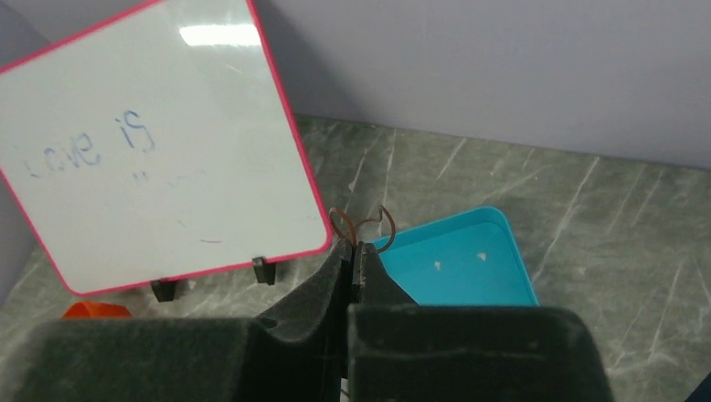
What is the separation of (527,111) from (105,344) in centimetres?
44.1

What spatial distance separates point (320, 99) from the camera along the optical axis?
20.84 inches

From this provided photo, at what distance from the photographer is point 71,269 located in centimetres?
56.0

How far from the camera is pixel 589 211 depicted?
413 mm

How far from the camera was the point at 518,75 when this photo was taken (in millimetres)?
367

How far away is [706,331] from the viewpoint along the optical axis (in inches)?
13.61

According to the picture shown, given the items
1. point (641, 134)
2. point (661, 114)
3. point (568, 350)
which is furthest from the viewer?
point (641, 134)

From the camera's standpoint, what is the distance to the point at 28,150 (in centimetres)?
50.6

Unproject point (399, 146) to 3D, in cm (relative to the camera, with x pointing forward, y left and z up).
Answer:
(51.4, -5.8, 7.1)

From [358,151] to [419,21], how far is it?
21.1 cm

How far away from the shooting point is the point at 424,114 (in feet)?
1.578

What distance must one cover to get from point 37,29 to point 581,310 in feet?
2.781

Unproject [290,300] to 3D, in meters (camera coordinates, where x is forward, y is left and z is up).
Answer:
(0.093, 0.015, -0.023)

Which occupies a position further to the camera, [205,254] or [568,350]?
[205,254]

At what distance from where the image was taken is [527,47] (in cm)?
33.2

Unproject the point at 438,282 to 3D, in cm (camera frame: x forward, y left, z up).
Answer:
(43.5, -9.2, -9.0)

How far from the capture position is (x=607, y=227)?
402 millimetres

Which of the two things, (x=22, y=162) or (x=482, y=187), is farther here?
(x=22, y=162)

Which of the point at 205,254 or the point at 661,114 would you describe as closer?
the point at 661,114

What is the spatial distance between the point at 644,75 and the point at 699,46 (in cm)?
4.3

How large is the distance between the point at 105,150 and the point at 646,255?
60.5 centimetres

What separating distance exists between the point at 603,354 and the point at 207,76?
0.477 meters

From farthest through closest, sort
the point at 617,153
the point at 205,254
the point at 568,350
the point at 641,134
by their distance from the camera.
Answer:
1. the point at 205,254
2. the point at 617,153
3. the point at 641,134
4. the point at 568,350
